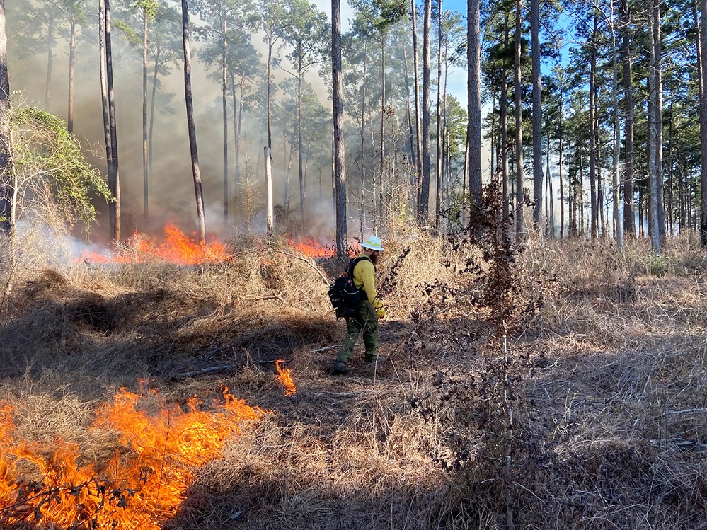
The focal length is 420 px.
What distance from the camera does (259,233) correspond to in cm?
1160

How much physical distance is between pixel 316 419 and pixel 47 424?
8.73 ft

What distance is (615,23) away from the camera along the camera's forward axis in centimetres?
1330

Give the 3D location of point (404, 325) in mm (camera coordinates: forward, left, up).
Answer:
(7805, -946, -1130)

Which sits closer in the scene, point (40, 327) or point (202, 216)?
point (40, 327)

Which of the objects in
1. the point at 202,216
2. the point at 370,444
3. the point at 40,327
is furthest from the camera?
the point at 202,216

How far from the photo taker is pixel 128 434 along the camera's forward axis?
3.70 metres

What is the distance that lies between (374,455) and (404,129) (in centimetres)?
3305

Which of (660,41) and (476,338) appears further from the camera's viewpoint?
(660,41)

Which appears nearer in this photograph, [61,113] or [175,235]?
[175,235]

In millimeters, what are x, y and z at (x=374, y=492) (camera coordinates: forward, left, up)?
(3211, -162, -1736)

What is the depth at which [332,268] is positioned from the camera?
11648mm

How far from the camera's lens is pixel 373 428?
12.8ft

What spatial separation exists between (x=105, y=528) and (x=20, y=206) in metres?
9.46

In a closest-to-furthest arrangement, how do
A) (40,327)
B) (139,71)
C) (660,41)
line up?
1. (40,327)
2. (660,41)
3. (139,71)

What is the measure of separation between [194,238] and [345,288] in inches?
698

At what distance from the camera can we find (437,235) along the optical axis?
11211 millimetres

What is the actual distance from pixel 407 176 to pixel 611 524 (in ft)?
31.1

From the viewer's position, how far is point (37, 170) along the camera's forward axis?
9.48m

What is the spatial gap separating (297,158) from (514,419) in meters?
49.5

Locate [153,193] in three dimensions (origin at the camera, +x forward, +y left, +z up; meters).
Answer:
(33.34, 15.89, 5.67)

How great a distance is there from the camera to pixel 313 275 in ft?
30.0

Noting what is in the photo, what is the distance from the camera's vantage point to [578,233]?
2334cm
